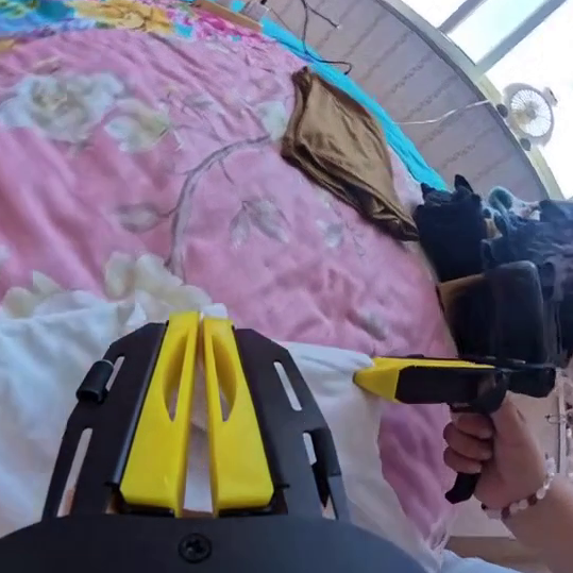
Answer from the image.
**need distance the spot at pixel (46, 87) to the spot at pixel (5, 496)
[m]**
0.400 meters.

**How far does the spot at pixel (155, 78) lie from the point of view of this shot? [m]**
0.338 meters.

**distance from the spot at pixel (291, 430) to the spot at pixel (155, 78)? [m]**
0.458 meters.

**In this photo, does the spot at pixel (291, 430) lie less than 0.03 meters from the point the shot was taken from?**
No.

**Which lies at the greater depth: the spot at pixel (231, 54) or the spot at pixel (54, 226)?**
The spot at pixel (231, 54).

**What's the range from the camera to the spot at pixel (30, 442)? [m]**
0.125 meters.

